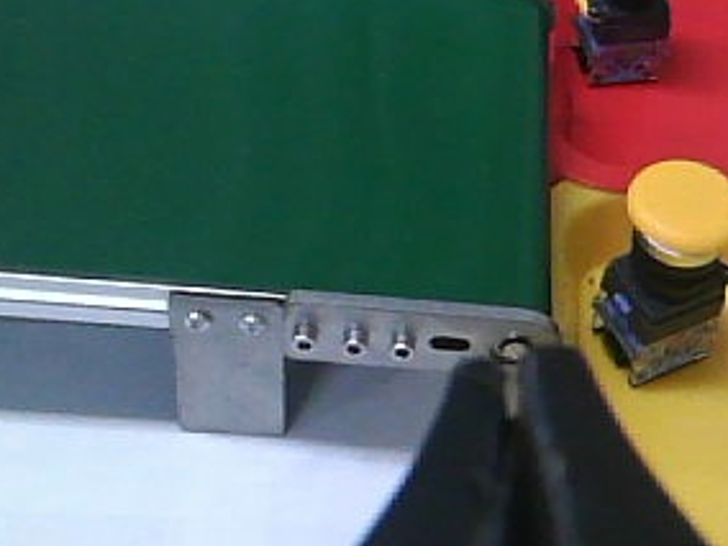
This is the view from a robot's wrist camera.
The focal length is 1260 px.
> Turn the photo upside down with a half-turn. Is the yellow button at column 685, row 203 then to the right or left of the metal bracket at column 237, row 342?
left
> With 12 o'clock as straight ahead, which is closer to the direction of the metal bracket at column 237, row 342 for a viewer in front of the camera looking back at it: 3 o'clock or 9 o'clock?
3 o'clock
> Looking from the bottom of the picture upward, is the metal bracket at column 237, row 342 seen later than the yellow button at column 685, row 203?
no
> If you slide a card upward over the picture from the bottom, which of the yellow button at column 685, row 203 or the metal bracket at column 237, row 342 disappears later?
the yellow button
